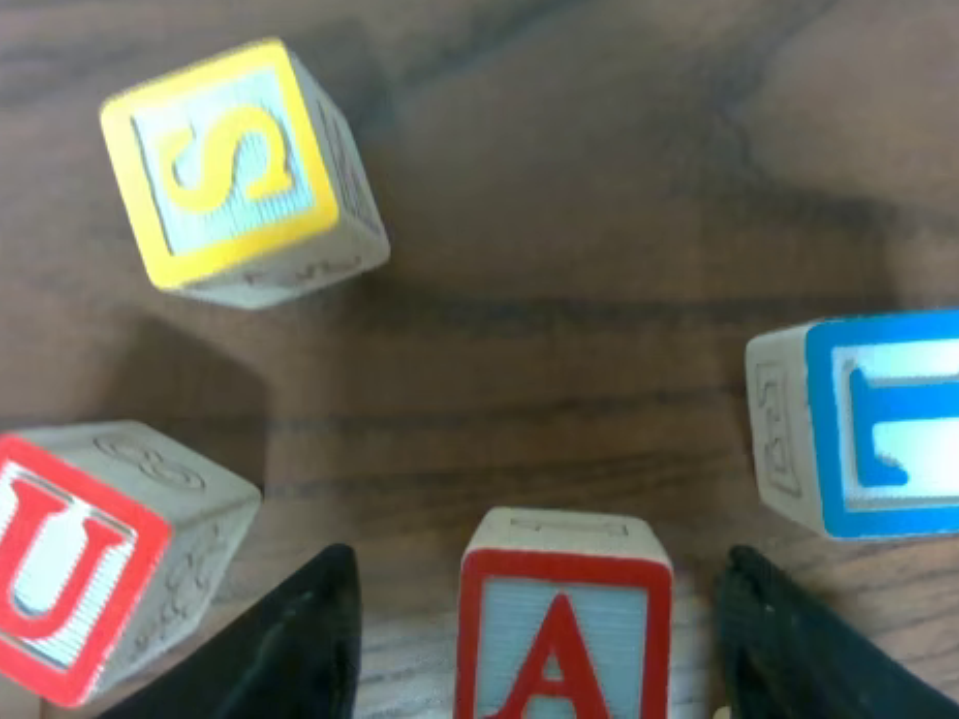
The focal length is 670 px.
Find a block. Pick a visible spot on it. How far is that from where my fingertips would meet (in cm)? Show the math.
Where the fingertips would meet: pixel (525, 585), depth ≈ 9.5 cm
Block: pixel (249, 203), depth ≈ 9.6 cm
Ahead = object depth - fingertip depth = 9.6 - 9.5 = 0.1 cm
Right of the fingertips ≈ -4.0 cm
Down from the fingertips ≈ -5.4 cm
Straight-line distance = √(ahead² + right² + down²) = √(0.1² + (-4.0)² + (-5.4)²) = 6.7 cm
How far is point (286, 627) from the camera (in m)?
0.07
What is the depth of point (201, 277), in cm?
9.7
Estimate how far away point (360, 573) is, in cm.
12.3
